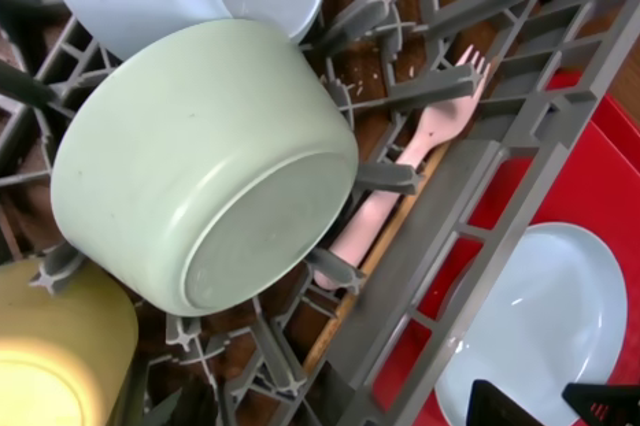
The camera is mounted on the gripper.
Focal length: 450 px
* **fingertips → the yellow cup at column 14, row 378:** 105 millimeters
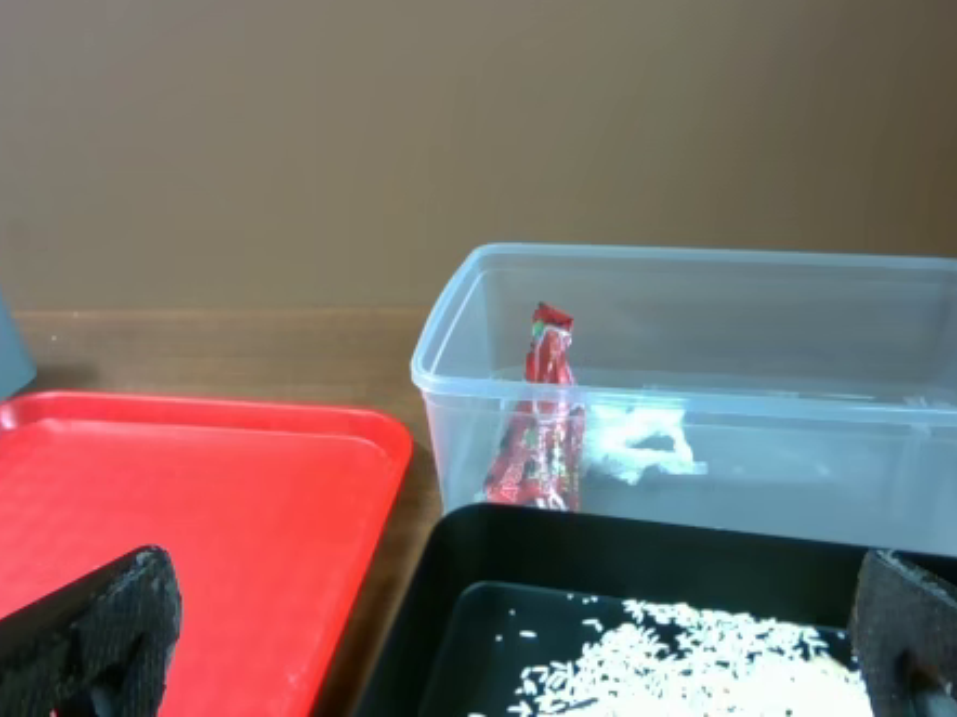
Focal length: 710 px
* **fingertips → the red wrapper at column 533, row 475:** 227 millimeters
